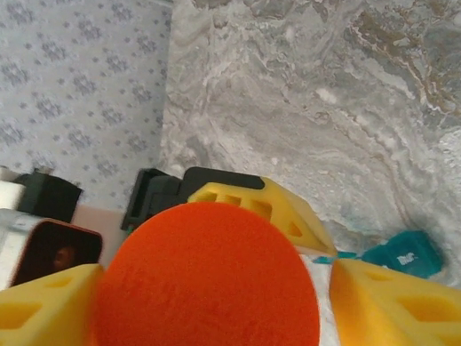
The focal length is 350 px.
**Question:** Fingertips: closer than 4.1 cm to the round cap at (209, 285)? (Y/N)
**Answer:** Y

